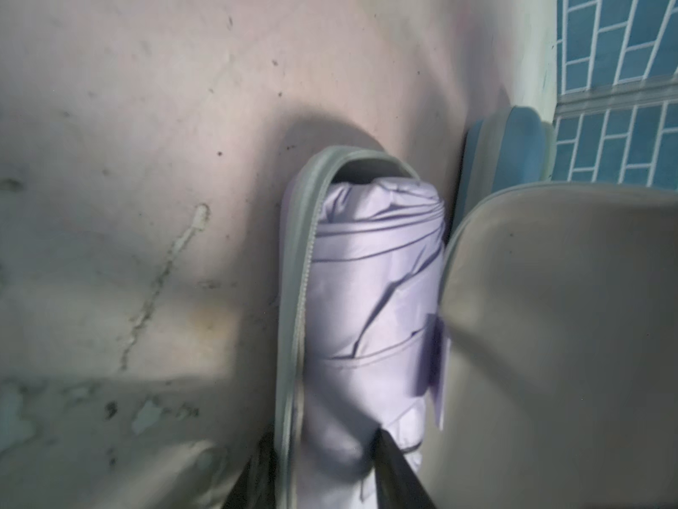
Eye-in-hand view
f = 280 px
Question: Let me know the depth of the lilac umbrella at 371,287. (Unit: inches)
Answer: About 3.3 inches.

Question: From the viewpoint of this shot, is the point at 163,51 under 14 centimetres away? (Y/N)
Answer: Y.

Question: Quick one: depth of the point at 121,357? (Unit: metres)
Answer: About 0.062 metres.

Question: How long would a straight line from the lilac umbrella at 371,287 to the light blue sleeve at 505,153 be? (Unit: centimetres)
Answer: About 15.2 centimetres.

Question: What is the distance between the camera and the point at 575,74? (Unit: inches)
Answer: About 24.8 inches.

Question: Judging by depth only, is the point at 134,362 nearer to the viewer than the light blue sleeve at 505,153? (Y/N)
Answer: Y.

